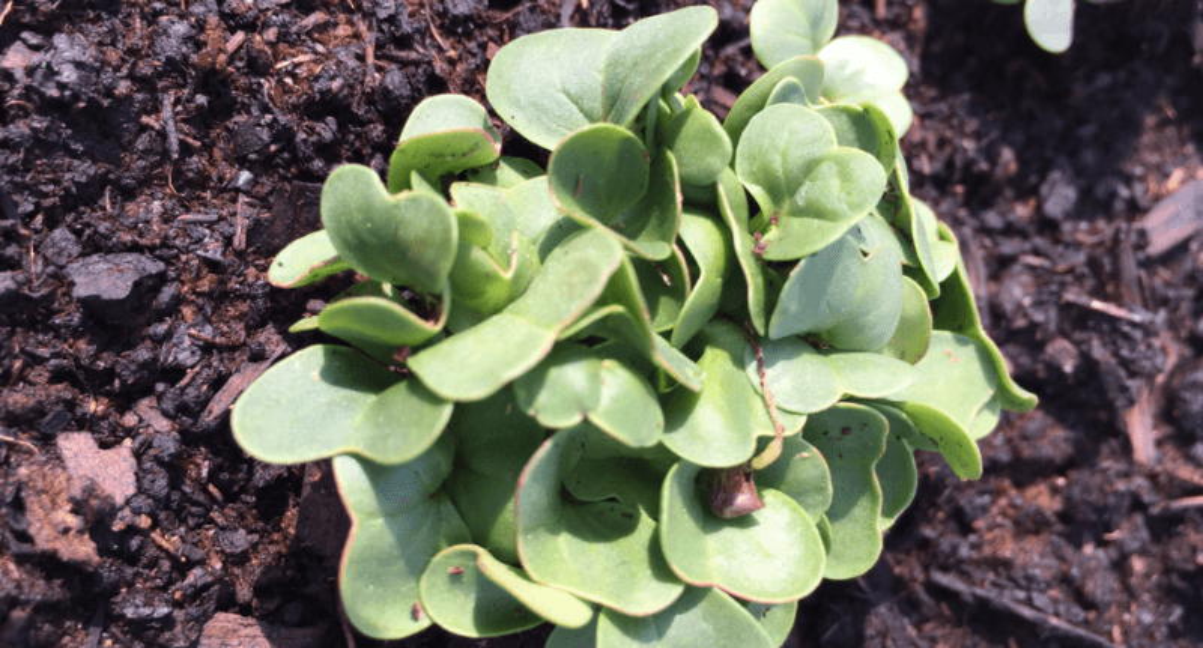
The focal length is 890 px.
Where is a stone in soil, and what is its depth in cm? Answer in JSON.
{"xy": [116, 284], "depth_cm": 9.8}
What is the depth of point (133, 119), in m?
0.102
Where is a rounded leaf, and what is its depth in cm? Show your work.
Pixel: (336, 411)
Opposite edges: (233, 408), (450, 412)
Size in pixels = √((450 − 233)² + (412 − 408)²) = 217 px
Physical size ≈ 2.1 cm
Distance = focal length × physical size ÷ size in pixels = 890 × 2.1 ÷ 217 = 8.6 cm
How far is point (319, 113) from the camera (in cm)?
11.1
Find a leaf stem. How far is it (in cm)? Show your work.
Pixel: (770, 405)
Opposite edges: (751, 322), (772, 463)
Size in pixels = √((772 − 751)² + (463 − 322)²) = 143 px
Physical size ≈ 1.5 cm
Distance = focal length × physical size ÷ size in pixels = 890 × 1.5 ÷ 143 = 9.3 cm
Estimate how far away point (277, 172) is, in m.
0.111
